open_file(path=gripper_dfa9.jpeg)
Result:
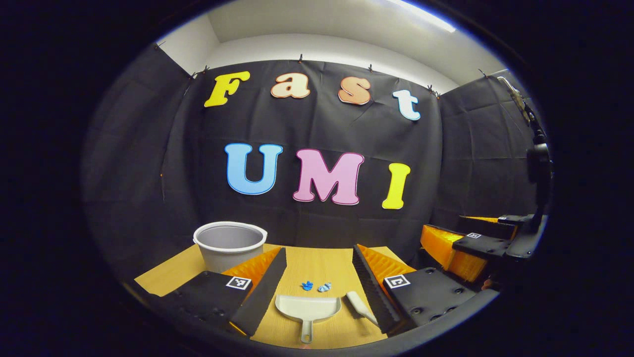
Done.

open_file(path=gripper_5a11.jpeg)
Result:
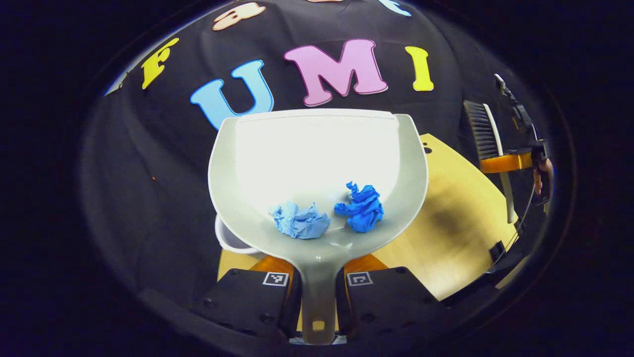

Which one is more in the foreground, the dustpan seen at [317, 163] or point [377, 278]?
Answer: Point [377, 278].
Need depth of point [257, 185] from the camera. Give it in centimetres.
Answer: 12.6 centimeters.
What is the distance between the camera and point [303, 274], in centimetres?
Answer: 8.4 centimeters.
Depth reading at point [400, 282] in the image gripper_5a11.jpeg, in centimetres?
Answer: 5.7 centimeters.
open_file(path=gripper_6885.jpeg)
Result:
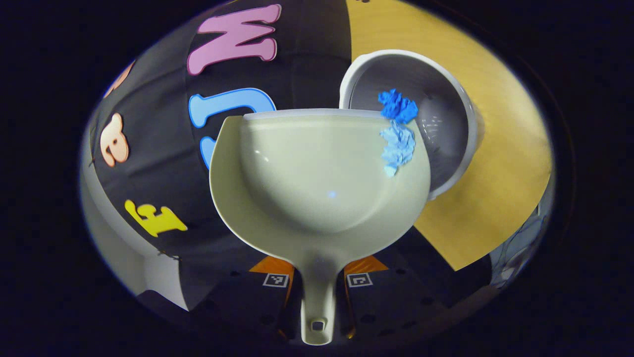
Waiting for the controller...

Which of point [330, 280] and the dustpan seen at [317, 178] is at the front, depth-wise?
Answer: Point [330, 280].
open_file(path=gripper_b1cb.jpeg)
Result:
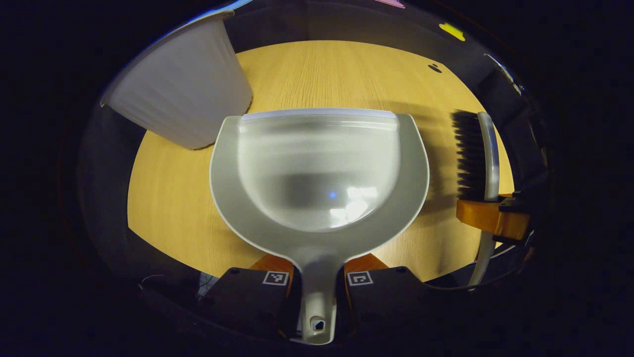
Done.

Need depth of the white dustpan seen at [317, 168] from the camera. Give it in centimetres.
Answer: 12.9 centimeters.
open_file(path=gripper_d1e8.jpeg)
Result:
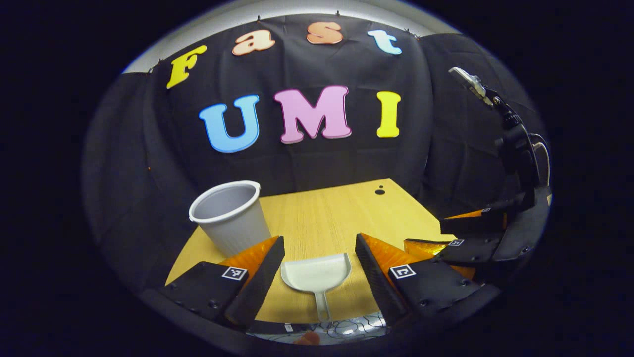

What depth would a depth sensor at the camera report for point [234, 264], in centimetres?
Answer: 8.1 centimeters.
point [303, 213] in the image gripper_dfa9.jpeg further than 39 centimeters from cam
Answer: Yes.
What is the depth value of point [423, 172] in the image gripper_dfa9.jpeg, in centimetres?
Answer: 86.3 centimeters.
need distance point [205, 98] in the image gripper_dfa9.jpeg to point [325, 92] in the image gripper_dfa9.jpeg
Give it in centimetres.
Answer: 84.8 centimeters.
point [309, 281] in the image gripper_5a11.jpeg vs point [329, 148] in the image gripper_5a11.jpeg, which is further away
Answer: Point [329, 148] in the image gripper_5a11.jpeg.
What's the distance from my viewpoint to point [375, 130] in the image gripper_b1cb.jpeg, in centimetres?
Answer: 12.4 centimeters.
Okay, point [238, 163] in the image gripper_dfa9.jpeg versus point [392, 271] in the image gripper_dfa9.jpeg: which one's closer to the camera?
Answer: Point [392, 271] in the image gripper_dfa9.jpeg.
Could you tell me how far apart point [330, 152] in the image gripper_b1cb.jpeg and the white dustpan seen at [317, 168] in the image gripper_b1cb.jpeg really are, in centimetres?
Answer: 1.8 centimeters.
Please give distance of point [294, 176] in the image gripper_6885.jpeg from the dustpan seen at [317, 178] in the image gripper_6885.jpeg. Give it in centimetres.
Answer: 1.9 centimeters.
